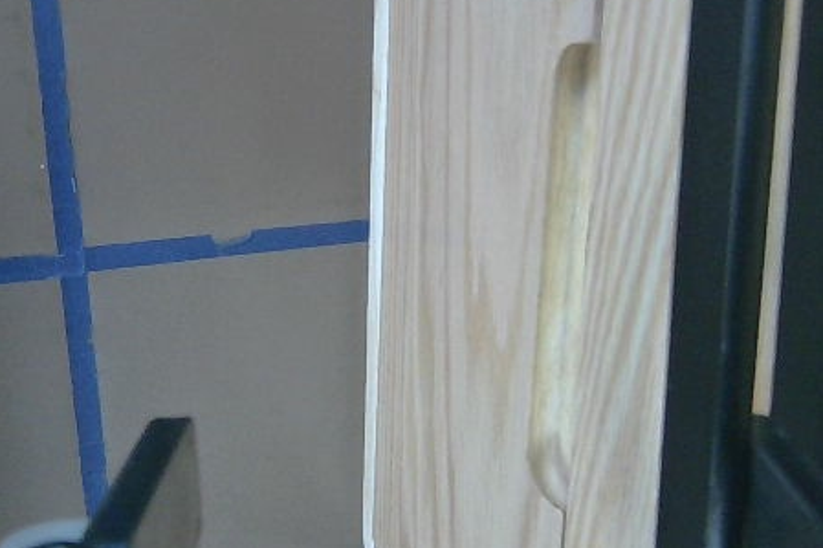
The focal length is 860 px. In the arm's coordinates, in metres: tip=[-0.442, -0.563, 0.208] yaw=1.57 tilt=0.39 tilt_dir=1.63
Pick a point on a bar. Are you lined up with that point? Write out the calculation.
Bar: at (715, 345)
Spot straight below the gripper: (238, 246)
Error right in the image ≈ 0.027 m
Error up in the image ≈ 0.025 m (measured in the arm's xy plane; from this camera angle, the point appears below the landing spot)
Image right, in the arm's axes = (cos(yaw), sin(yaw)) = (cos(1.57), sin(1.57)) = (0.001, 1.000)
Image up, in the arm's axes = (-sin(yaw), cos(yaw)) = (-1.000, 0.001)
Move = error right × image right + error up × image up = 0.027 × (0.001, 1.000) + 0.025 × (-1.000, 0.001) = (-0.025, 0.027) m
Target = tip + move = (-0.442, -0.563) + (-0.025, 0.027) = (-0.467, -0.536) m
Length of the move = √((-0.025)² + 0.027²) = 0.037 m
Lined up (within 0.02 m)? 0.037 ≥ 0.02, so no
